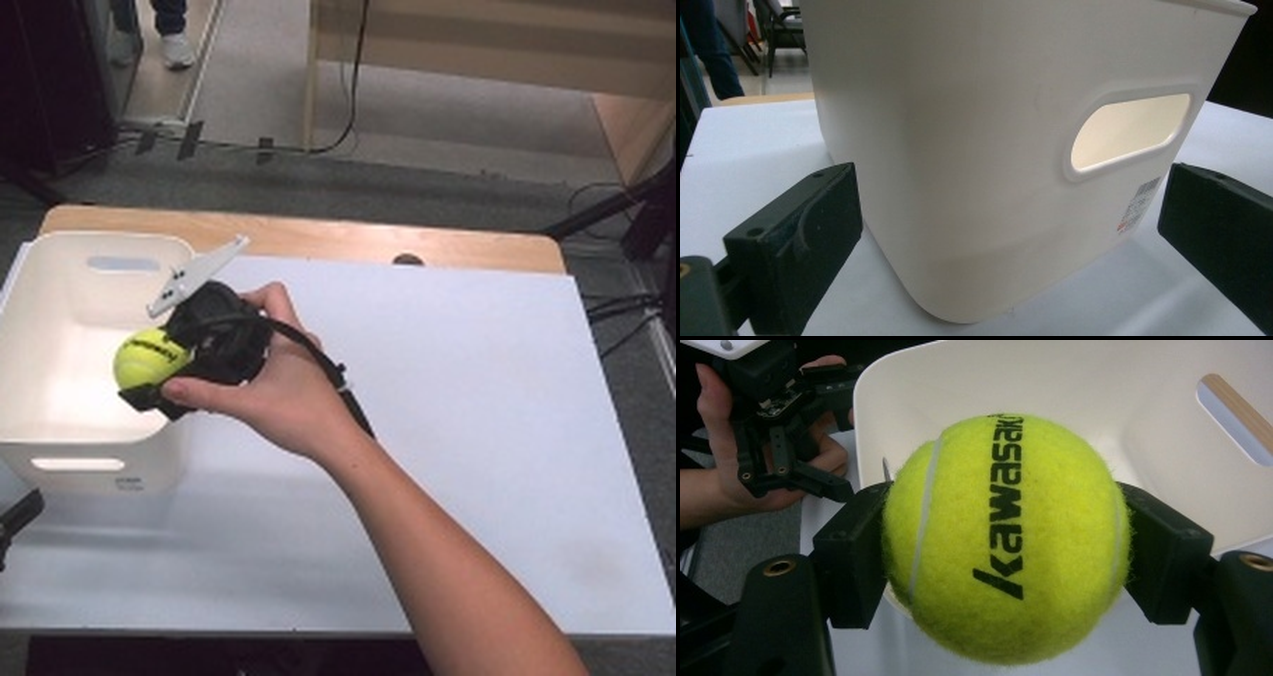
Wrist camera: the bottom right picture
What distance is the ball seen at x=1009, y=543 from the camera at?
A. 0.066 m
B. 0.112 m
A

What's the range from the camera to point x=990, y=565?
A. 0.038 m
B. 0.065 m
B

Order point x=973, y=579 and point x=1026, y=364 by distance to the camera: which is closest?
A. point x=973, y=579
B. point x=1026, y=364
A

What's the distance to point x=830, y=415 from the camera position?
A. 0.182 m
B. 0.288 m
B

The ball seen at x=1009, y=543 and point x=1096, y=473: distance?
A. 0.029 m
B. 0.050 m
A

